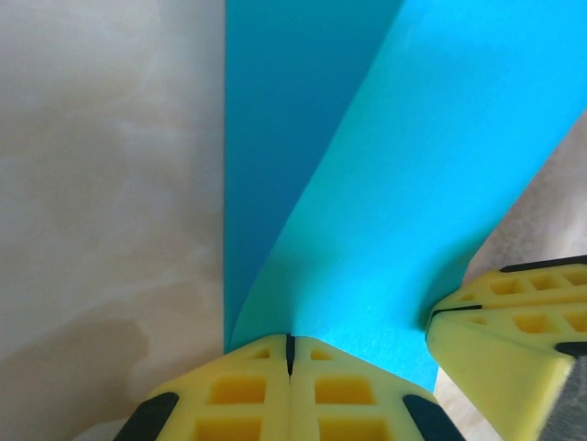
[request] ok so the sheet at pixel <385, 202> and the point at <195, 269>, which one is further away from the camera in this shot
[reply] The sheet at pixel <385, 202>.
[request] How far away from the viewer does the point at <121, 105> sit?
[reply] 2.3 in.
[request] Give me the direct distance from the sheet at pixel <385, 202> to the point at <169, 225>.
[reply] 2.3 in.
[request] Could you estimate how far the point at <271, 47> is from the camera?
[reply] 2.6 in.
[request] For this image, determine the depth of the point at <72, 141>.
[reply] 2.2 in.
